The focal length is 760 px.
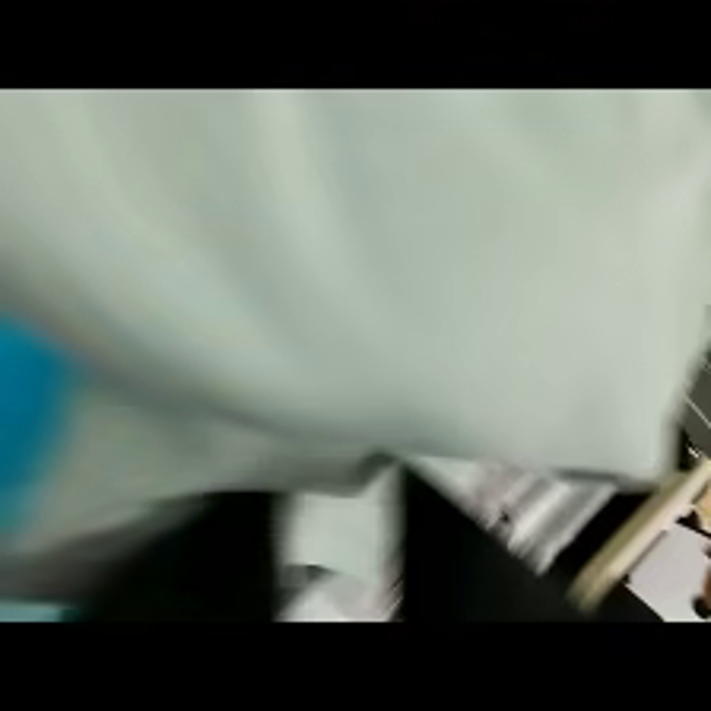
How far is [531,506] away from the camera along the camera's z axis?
1.310 ft
